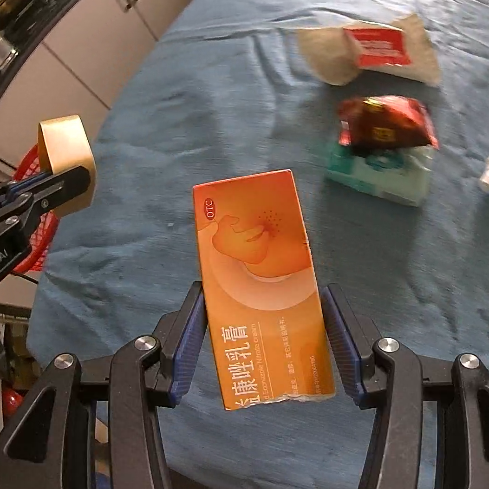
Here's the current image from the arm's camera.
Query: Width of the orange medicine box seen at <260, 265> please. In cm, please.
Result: About 4.6 cm
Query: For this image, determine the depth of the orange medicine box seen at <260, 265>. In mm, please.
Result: About 115 mm
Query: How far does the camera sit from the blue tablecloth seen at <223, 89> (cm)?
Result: About 26.3 cm
